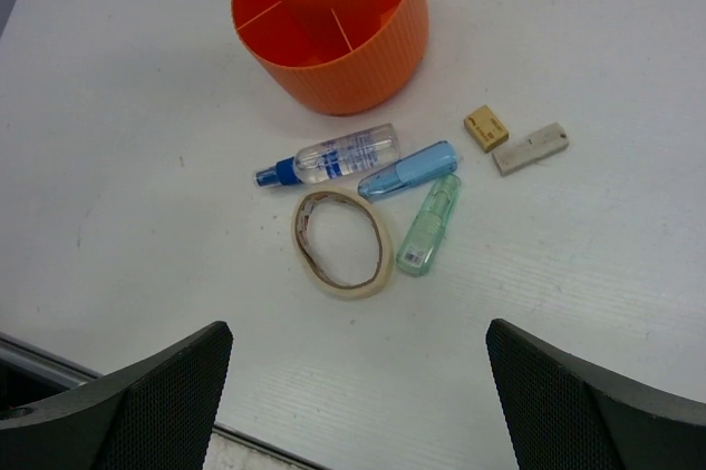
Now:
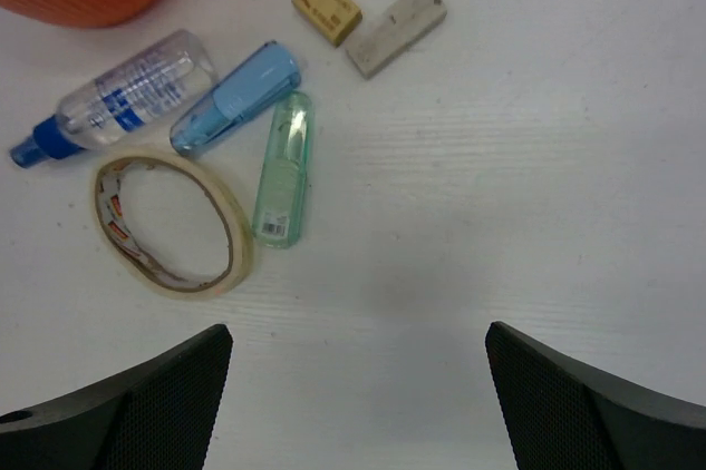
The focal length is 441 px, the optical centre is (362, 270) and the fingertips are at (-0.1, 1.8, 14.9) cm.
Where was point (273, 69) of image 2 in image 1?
[441, 157]
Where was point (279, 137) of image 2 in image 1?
[433, 200]
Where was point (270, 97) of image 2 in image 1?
[434, 174]
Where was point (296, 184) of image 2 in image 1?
[437, 232]
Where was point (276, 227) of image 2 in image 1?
[414, 258]
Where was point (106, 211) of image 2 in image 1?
[300, 223]
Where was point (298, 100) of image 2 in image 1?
[452, 180]
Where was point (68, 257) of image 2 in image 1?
[260, 250]
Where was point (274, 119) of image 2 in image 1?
[433, 188]
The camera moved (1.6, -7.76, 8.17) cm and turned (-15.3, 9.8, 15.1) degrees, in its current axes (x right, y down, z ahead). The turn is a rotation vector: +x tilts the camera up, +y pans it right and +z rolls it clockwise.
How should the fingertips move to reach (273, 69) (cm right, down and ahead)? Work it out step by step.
Same point in image 1: (441, 157)
Lens distortion: small
Corrected for the turn = (441, 157) rotated by (15.3, -9.8, -15.1) degrees = (318, 13)
Disparity in y = 13 - 69 = -56 px
Pixels from centre = 13 - 270 = -257 px
Depth = (focal length * move down - pixels from centre * move ahead) / disparity = (441 * (-7.76) - (-257) * 8.17) / (-56) = (-3422.16 - (-2099.69)) / (-56) = -1322.47 / (-56) = 23.6 cm
Right of the camera = (x - centre x) * depth / focal length = (273 - 362) * 23.6 / 441 = -4.8 cm
Down from the camera = (y - centre y) * depth / focal length = (69 - 270) * 23.6 / 441 = -10.8 cm
Offset = (right, down, depth) - fingertips = (-4.8, -10.8, 23.6) - (-0.1, 1.8, 14.9) = (-4.7, -12.6, 8.7) cm
Between the fingers? no
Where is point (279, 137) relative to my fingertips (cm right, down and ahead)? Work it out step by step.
Same point in image 1: (433, 200)
Lens distortion: small
Corrected for the turn = (433, 200) rotated by (15.3, -9.8, -15.1) degrees = (322, 65)
Disparity in y = 65 - 137 = -72 px
Pixels from centre = 65 - 270 = -205 px
Depth = (focal length * move down - pixels from centre * move ahead) / disparity = (441 * (-7.76) - (-205) * 8.17) / (-72) = (-3422.16 - (-1674.85)) / (-72) = -1747.31 / (-72) = 24.3 cm
Right of the camera = (x - centre x) * depth / focal length = (279 - 362) * 24.3 / 441 = -4.6 cm
Down from the camera = (y - centre y) * depth / focal length = (137 - 270) * 24.3 / 441 = -7.3 cm
Offset = (right, down, depth) - fingertips = (-4.6, -7.3, 24.3) - (-0.1, 1.8, 14.9) = (-4.5, -9.1, 9.4) cm
Between the fingers? no
